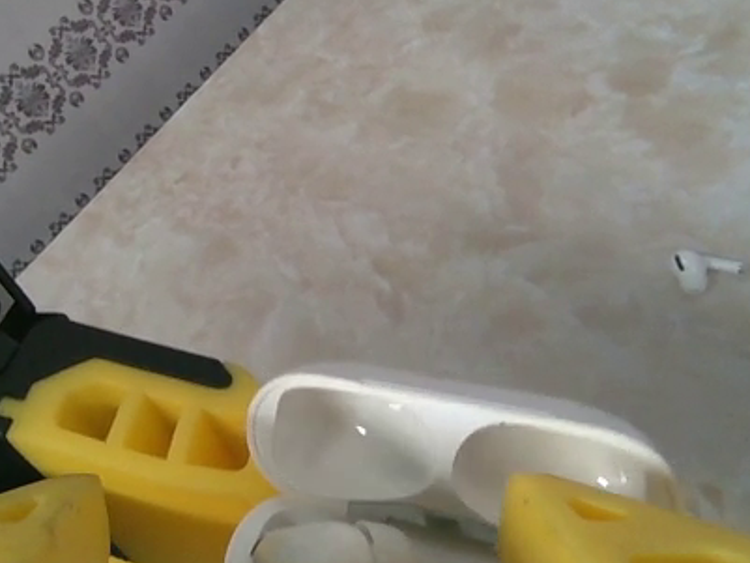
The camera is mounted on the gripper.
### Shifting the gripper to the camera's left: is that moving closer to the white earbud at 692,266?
No.

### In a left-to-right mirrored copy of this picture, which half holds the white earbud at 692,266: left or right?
Left.

